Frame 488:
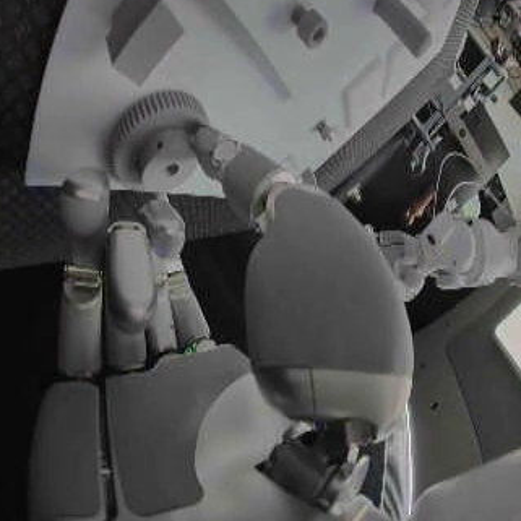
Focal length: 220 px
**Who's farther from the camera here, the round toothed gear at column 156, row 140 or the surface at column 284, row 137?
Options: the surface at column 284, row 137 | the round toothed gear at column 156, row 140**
the surface at column 284, row 137

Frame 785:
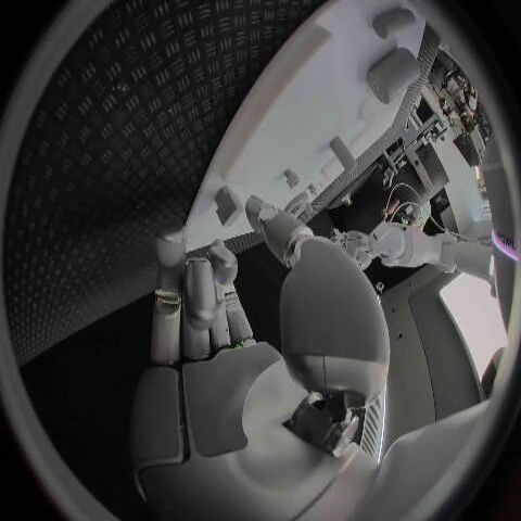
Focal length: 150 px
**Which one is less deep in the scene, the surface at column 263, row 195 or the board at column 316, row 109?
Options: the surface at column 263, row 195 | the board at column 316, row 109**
the board at column 316, row 109

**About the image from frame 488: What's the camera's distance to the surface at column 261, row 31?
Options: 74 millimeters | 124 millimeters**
74 millimeters

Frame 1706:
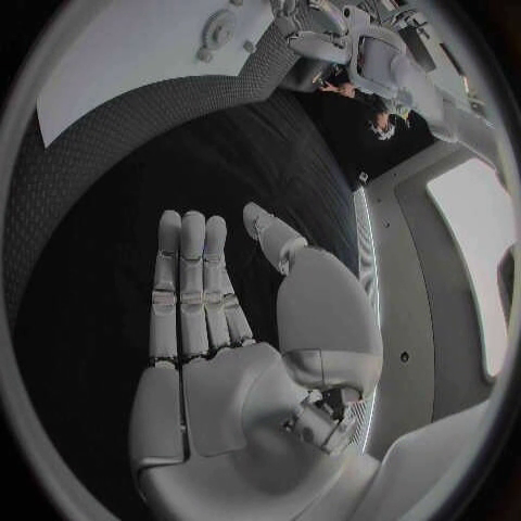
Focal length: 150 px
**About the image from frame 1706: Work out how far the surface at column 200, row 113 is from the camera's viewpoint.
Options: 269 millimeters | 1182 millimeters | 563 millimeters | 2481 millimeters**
269 millimeters

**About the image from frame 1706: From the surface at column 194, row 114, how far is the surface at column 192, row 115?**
8 millimeters

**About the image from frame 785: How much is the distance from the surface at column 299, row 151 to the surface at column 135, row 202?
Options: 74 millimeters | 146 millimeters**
146 millimeters

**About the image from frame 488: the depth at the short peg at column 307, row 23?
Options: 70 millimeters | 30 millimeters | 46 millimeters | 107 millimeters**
70 millimeters

